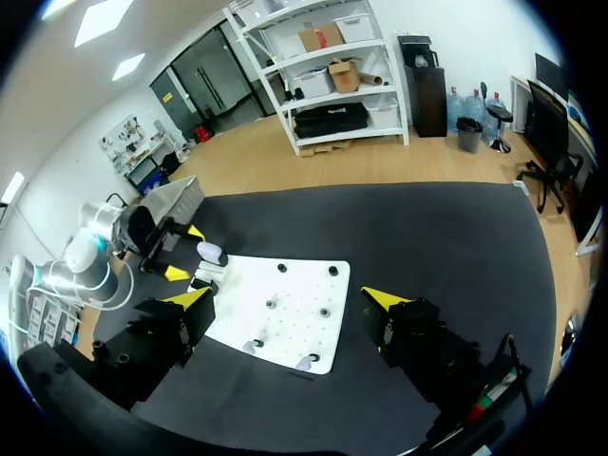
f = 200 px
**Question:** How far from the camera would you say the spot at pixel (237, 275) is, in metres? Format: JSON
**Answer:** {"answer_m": 0.33}

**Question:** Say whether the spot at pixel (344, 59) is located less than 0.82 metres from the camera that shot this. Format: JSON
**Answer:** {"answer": false}

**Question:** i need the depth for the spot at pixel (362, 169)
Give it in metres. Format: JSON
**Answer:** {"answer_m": 1.55}

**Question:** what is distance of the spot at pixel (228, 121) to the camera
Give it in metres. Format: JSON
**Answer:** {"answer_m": 3.64}

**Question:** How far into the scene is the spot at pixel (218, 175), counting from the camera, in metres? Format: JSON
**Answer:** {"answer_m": 2.46}

